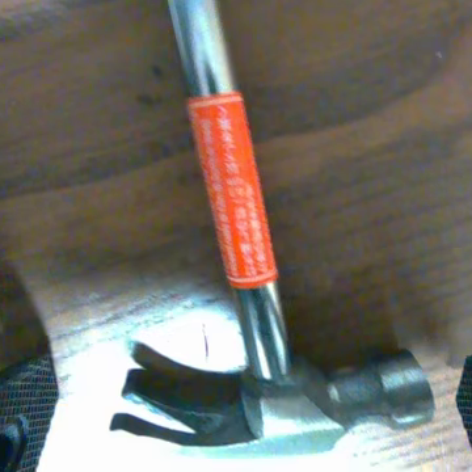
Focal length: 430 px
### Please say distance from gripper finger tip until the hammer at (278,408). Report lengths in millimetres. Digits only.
8

